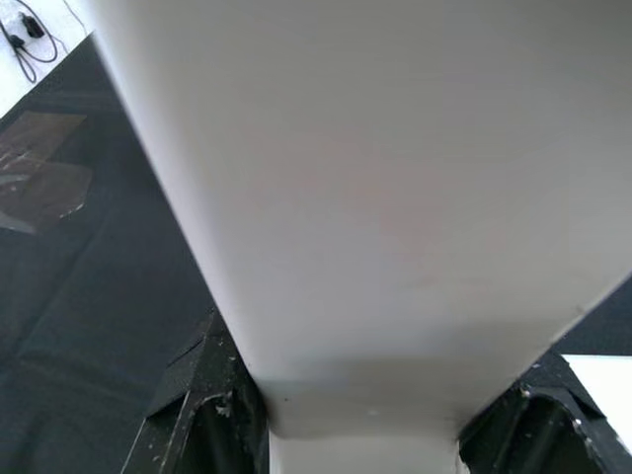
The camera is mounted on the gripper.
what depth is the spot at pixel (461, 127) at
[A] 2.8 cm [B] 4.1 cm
[B]

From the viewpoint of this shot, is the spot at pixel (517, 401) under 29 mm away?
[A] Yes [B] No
[B]

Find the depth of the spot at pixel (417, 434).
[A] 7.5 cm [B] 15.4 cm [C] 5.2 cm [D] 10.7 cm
[A]

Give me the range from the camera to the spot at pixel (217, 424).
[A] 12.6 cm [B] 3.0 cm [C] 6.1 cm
[C]

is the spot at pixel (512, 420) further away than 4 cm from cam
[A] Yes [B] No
[A]

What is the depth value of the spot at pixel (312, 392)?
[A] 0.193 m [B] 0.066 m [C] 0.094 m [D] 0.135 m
[B]

